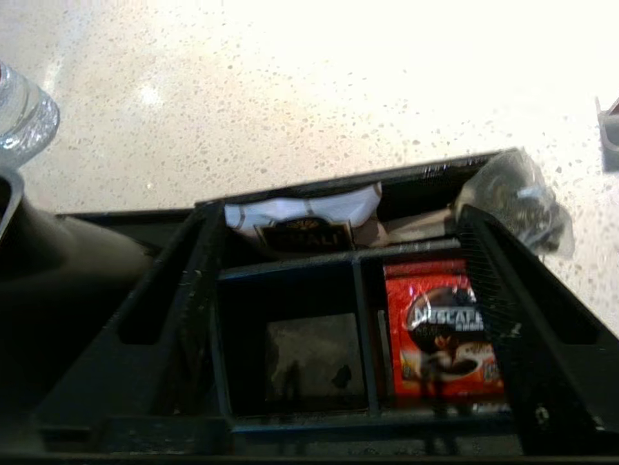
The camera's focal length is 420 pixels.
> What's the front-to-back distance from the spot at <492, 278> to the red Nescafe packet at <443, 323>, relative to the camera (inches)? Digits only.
5
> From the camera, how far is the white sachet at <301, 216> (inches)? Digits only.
8
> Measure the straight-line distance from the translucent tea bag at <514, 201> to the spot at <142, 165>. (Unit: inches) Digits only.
12
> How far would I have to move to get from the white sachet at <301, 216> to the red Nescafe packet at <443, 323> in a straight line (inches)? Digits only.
4
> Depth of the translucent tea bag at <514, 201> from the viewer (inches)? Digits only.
7
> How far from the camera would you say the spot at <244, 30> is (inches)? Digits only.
15
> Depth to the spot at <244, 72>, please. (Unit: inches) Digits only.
14
